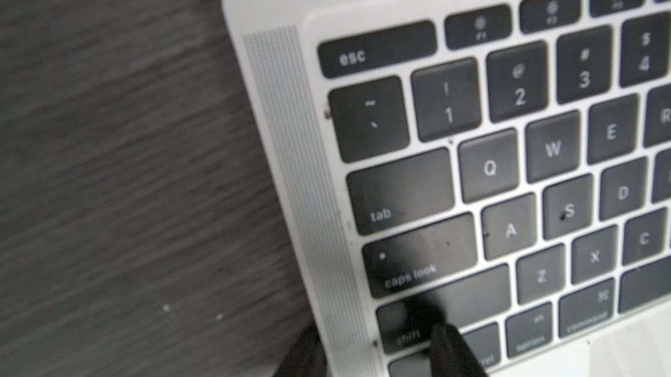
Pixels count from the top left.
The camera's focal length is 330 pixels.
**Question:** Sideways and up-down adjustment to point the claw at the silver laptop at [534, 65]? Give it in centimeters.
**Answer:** 3.8 right; 7.2 up

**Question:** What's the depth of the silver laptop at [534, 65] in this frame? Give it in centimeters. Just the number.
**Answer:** 7.7

